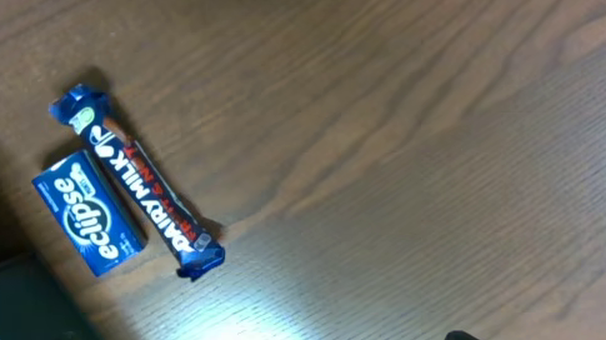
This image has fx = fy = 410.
Please estimate the real-world length of the blue Eclipse box at (101, 230), taking its longest visible dimension. No need to be exact. Use a full sentence.

Taking its longest dimension, the blue Eclipse box at (101, 230) measures about 0.08 m.

What's the actual width across the blue Eclipse box at (101, 230)? No need to be exact. Use a full sentence.

The physical width of the blue Eclipse box at (101, 230) comes out to 0.04 m.

Give me the range from the camera to the blue Eclipse box at (101, 230). No need to be exact. Use a full sentence.

The depth at the blue Eclipse box at (101, 230) is 0.27 m.

